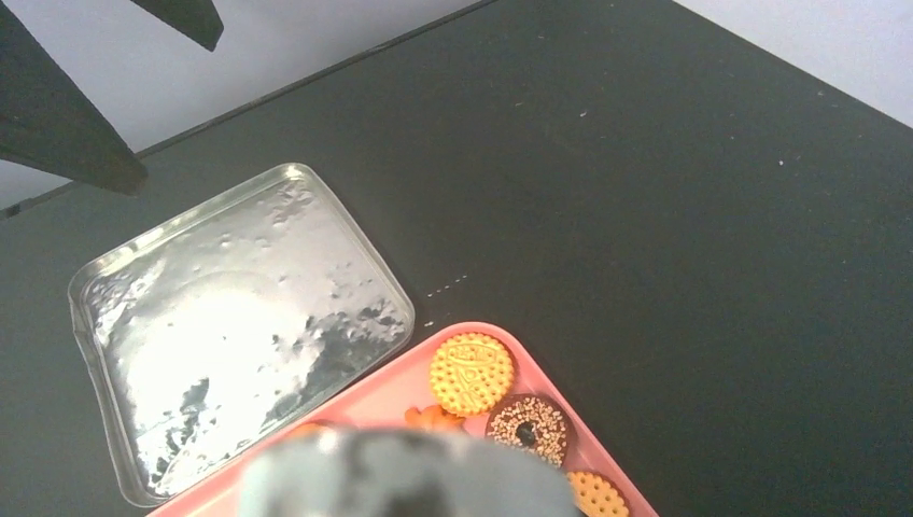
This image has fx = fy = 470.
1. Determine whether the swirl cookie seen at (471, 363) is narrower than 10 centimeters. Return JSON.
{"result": true}
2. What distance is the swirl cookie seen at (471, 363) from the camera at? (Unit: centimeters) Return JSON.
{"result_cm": 26.7}
